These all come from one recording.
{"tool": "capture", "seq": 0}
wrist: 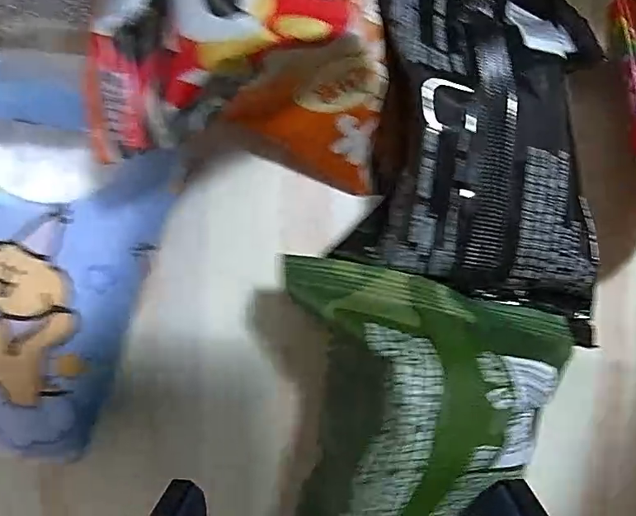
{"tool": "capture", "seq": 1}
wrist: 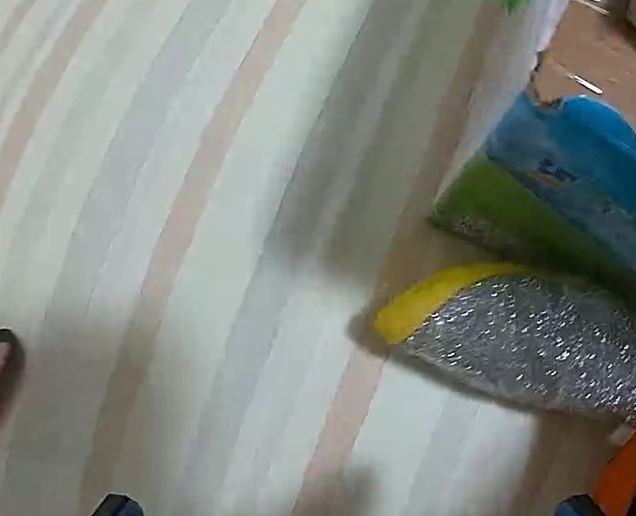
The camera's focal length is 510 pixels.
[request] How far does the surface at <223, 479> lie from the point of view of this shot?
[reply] approximately 20.3 centimetres
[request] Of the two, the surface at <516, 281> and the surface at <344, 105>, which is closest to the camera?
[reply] the surface at <516, 281>
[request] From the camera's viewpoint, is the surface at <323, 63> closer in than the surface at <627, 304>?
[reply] no
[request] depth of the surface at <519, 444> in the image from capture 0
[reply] approximately 10.5 centimetres
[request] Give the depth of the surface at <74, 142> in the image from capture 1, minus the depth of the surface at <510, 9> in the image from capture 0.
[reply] 9.6 centimetres
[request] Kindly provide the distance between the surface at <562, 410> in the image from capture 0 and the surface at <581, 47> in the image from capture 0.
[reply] approximately 11.6 centimetres
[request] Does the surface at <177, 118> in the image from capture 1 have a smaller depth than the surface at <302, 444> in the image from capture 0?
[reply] no
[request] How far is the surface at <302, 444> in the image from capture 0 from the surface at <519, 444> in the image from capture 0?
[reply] approximately 6.3 centimetres
